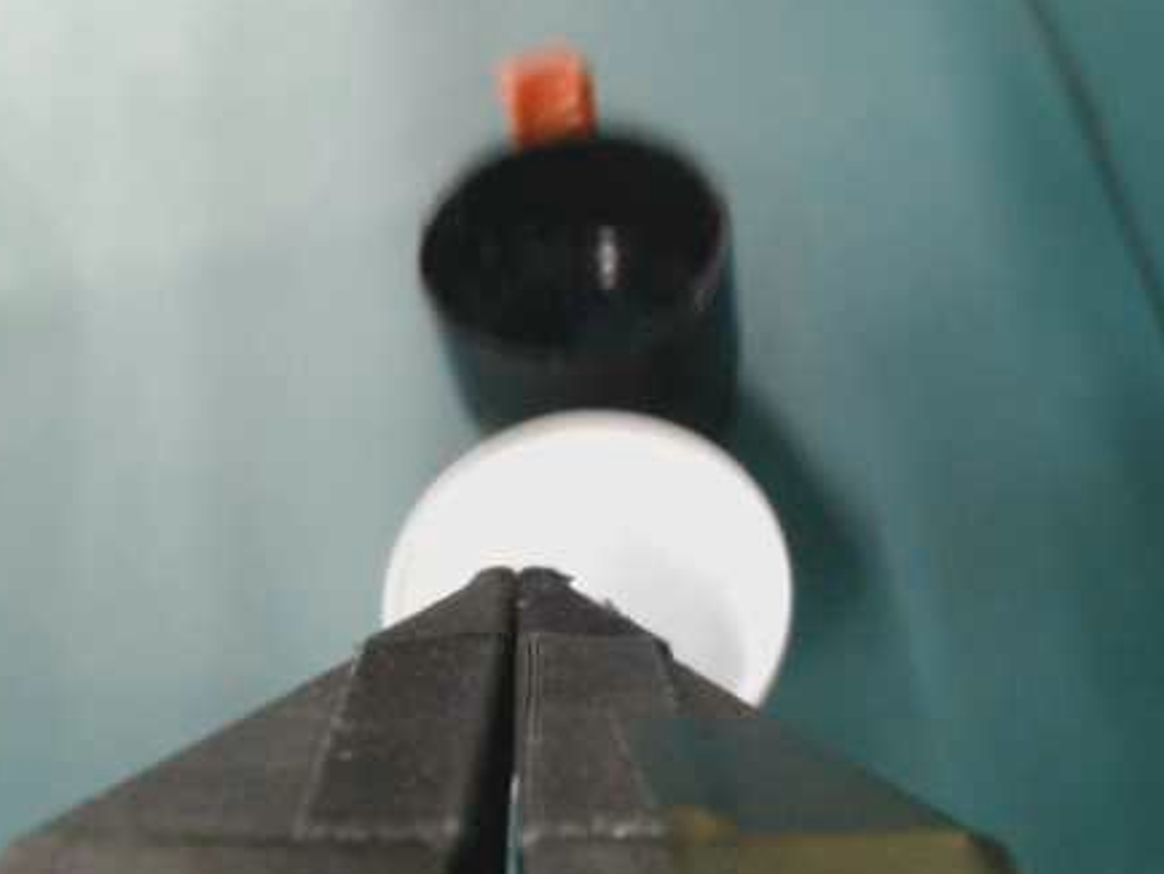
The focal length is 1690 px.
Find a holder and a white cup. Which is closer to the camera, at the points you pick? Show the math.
Holder: pixel (572, 266), depth ≈ 42.2 cm
White cup: pixel (594, 545), depth ≈ 36.0 cm
Compare the depths: 36.0 < 42.2
Closer to the camera: white cup
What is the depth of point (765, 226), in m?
0.454
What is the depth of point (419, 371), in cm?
44.3
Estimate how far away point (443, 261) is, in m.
0.396
